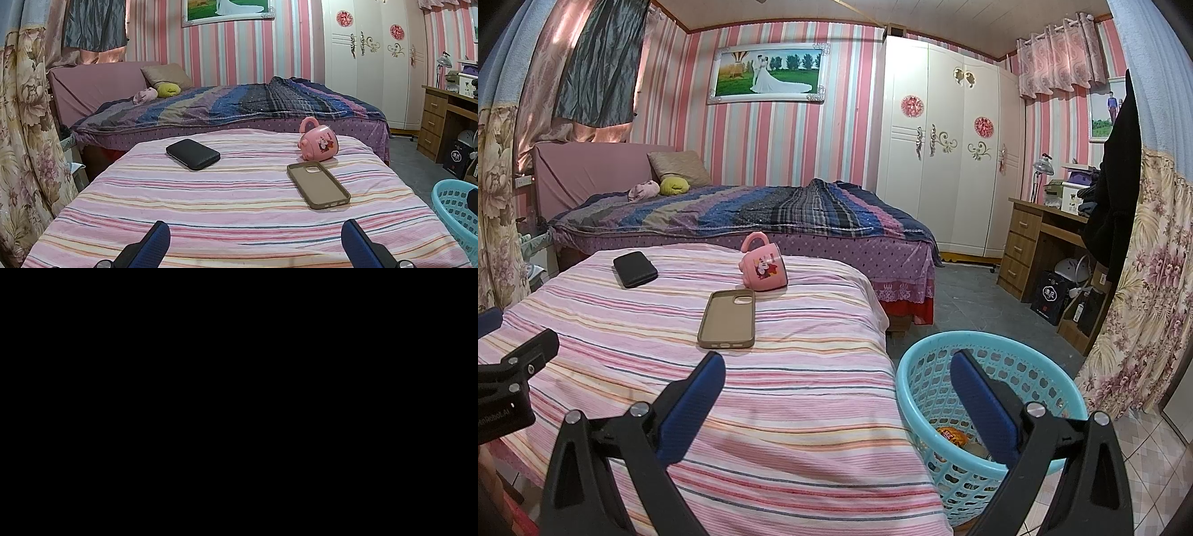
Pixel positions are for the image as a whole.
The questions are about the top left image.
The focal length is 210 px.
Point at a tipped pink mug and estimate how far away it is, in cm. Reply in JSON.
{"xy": [319, 140], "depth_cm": 43.9}
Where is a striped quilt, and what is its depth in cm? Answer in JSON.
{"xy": [241, 105], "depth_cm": 111.1}
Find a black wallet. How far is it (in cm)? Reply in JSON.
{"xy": [192, 154], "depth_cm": 49.5}
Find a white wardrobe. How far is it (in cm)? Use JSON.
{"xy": [366, 44], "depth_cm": 192.8}
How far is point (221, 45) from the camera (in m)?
2.62
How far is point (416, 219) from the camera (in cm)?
25.1
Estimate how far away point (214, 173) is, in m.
0.44
